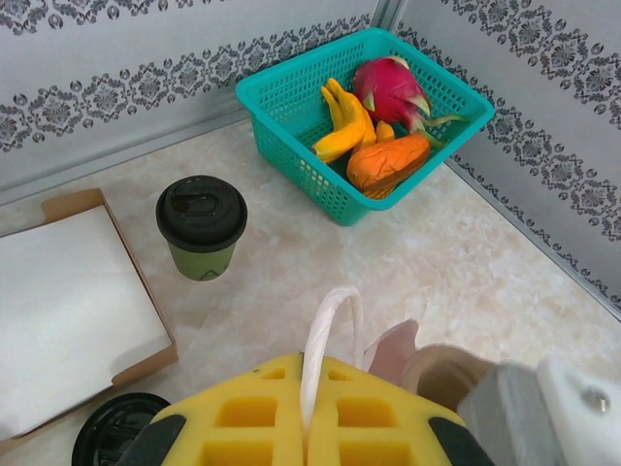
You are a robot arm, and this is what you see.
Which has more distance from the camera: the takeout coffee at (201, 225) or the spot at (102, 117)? The spot at (102, 117)
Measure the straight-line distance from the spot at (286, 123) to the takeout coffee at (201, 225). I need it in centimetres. Roughly 32.1 cm
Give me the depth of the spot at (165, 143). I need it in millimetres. Roughly 572 mm
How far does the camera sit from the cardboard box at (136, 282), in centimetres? Roughly 40.6 cm
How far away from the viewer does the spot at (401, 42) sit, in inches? Roughly 25.9 in
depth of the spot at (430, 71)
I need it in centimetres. Roughly 64.2 cm
